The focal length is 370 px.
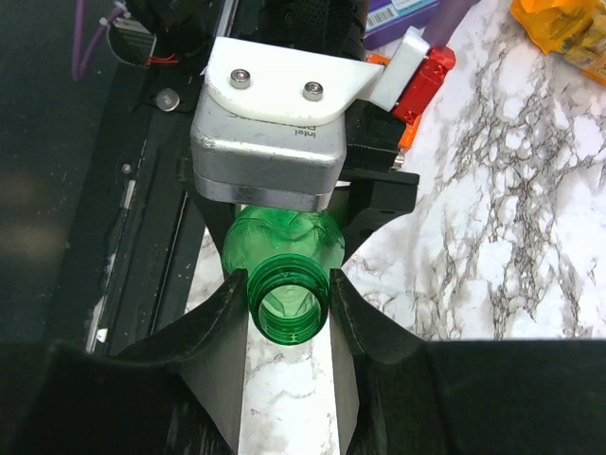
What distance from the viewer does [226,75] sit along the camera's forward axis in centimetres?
10.0

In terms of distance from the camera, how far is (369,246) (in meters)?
0.460

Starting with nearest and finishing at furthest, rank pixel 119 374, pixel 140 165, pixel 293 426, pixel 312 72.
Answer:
pixel 119 374, pixel 312 72, pixel 293 426, pixel 140 165

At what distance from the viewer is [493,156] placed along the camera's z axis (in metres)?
0.474

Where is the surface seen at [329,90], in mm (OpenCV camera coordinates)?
(7, -39, 104)

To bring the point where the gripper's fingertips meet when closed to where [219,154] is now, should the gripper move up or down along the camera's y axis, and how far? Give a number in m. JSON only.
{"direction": "up", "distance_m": 0.039}

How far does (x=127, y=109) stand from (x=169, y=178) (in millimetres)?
105

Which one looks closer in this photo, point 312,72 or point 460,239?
point 312,72

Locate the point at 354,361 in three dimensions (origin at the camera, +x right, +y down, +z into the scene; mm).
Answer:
(9, 25, 70)

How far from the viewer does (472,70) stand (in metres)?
0.487

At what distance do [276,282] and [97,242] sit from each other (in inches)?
15.58

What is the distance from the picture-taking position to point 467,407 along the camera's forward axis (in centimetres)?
3.1

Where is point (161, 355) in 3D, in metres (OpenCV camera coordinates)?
(-0.027, 0.024, 0.070)

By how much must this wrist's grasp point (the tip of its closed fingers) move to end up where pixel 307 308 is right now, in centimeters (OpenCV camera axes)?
(0.7, 1.2, 0.1)

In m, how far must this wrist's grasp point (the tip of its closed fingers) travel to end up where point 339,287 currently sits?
0.034

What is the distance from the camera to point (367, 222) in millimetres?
186

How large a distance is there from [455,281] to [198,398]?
43.6cm

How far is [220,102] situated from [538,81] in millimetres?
535

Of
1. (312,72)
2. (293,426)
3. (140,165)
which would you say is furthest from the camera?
(140,165)

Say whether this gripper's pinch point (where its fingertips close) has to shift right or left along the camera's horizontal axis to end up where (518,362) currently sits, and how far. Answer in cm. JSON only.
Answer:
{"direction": "right", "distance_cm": 2.5}

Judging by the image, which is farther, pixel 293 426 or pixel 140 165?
pixel 140 165

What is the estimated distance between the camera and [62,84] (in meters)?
0.475

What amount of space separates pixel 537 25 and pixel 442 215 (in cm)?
26.9

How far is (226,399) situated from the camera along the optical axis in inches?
3.93

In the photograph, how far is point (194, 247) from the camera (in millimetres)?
464

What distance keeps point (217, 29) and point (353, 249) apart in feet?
1.334

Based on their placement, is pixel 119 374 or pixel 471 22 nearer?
pixel 119 374
